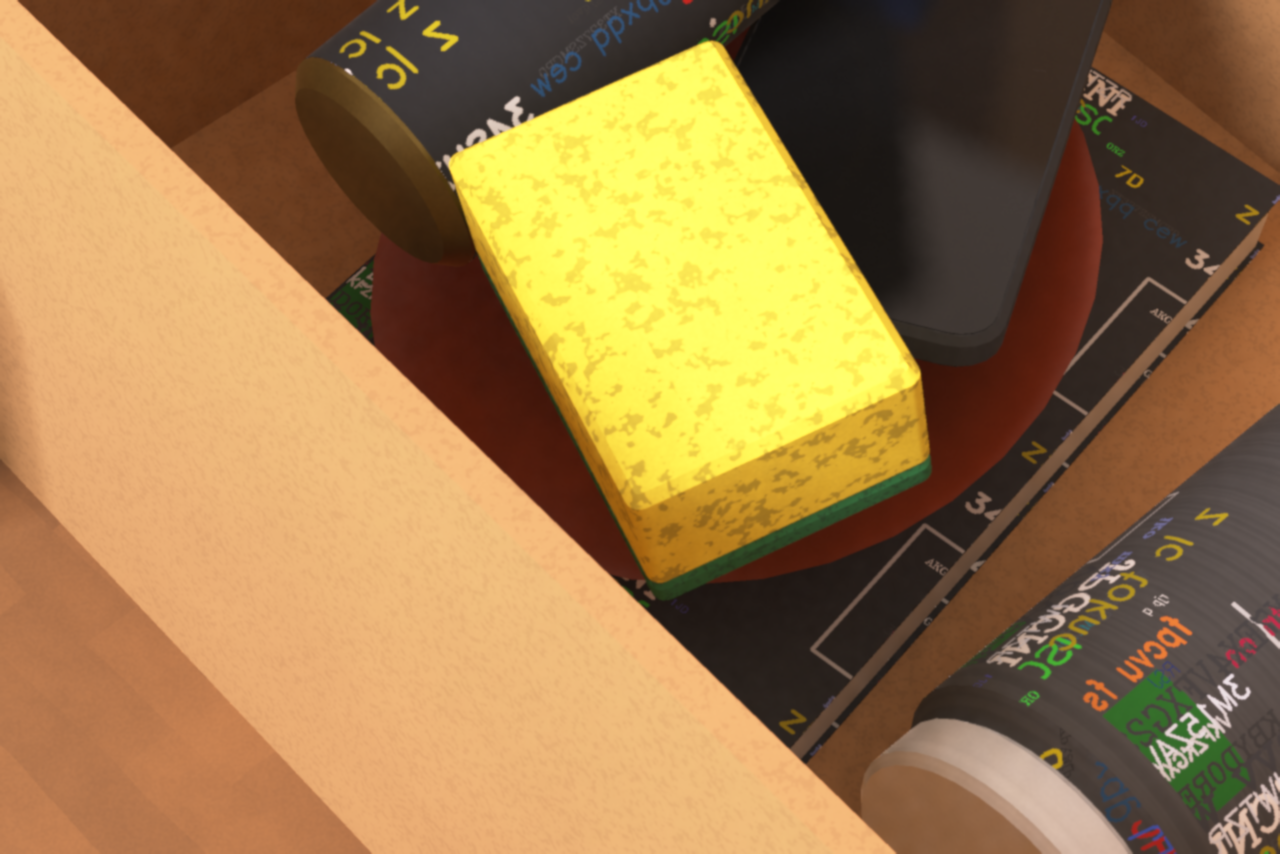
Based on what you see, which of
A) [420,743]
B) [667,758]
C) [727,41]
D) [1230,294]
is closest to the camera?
[667,758]

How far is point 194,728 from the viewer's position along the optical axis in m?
0.672

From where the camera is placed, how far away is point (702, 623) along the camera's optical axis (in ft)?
2.187

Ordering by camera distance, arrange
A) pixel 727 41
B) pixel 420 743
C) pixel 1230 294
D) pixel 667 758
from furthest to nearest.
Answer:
1. pixel 1230 294
2. pixel 727 41
3. pixel 420 743
4. pixel 667 758

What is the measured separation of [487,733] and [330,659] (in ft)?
0.183

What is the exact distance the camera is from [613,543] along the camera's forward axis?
65.5 cm

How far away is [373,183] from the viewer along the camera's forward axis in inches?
24.91

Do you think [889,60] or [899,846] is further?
[889,60]

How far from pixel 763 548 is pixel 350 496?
7.9 centimetres

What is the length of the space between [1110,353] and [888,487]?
154 millimetres

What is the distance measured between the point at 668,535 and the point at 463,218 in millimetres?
95

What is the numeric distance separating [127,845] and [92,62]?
0.181m

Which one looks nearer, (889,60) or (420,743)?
(420,743)

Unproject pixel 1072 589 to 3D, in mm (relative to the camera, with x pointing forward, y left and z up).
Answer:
(631, -88, -33)

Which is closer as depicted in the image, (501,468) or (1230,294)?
(501,468)

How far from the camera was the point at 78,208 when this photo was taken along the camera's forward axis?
575 mm

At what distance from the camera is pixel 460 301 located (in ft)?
2.294

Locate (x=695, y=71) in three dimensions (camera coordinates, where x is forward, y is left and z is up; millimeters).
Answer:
(592, -11, 68)

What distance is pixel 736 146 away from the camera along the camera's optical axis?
0.582 meters

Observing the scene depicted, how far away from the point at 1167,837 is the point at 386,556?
159mm

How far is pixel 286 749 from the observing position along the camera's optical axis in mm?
664

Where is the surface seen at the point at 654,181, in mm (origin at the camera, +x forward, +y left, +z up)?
(580, -3, 46)

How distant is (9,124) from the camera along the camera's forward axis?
1.896 feet
